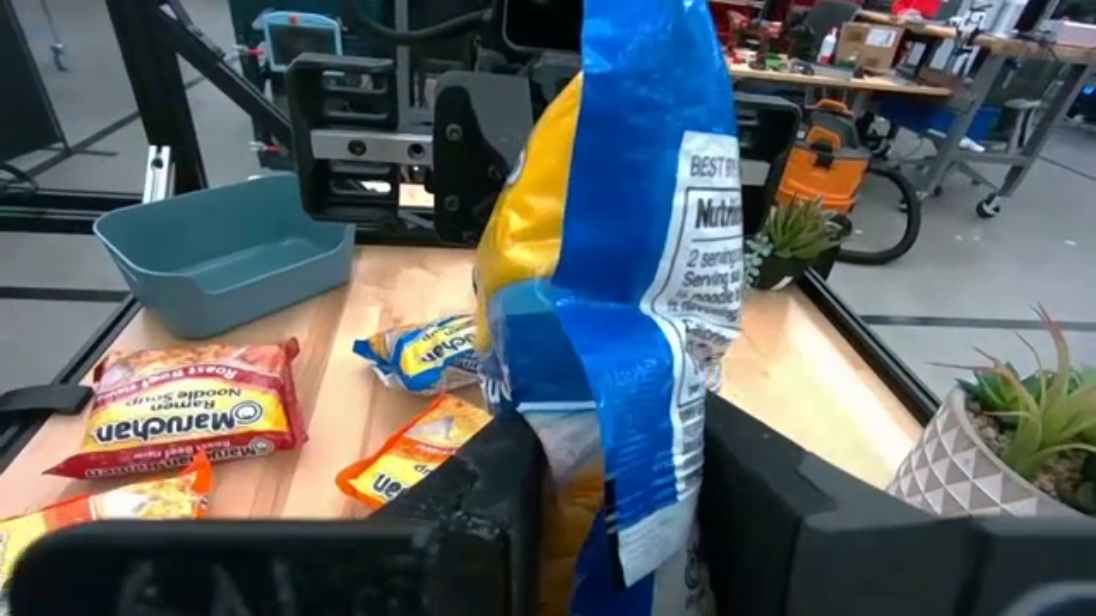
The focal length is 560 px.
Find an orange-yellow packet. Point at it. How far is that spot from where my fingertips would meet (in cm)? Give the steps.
Where the fingertips would meet: at (604, 406), depth: about 10.9 cm
Orange-yellow packet: at (374, 479), depth: about 35.7 cm
Forward = object depth - fingertip depth = 35.7 - 10.9 = 24.8 cm
Right of the fingertips: about -12.4 cm
Down from the fingertips: about 9.0 cm
Total distance = sqrt(forward^2 + right^2 + down^2) = sqrt(24.8^2 + (-12.4)^2 + 9.0^2) = 29.2 cm
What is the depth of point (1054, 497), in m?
0.285
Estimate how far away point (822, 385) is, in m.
0.534
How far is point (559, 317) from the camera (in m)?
0.078
